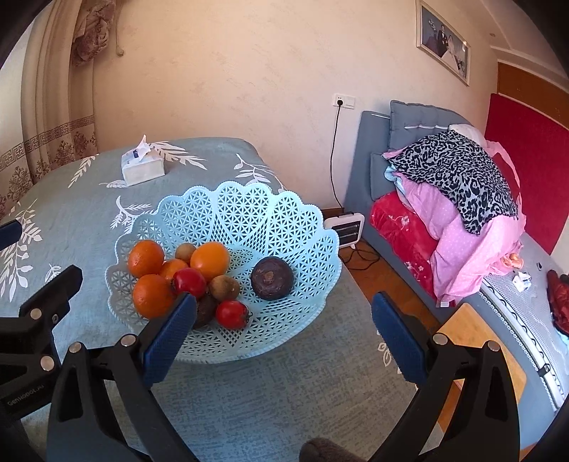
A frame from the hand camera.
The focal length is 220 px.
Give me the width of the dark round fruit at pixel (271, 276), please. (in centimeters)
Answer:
approx. 3.8 centimetres
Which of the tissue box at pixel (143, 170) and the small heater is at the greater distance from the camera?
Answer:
the small heater
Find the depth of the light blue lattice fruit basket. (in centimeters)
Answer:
approx. 26.2 centimetres
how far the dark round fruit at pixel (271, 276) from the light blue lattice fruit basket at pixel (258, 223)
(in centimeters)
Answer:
approx. 8.9 centimetres
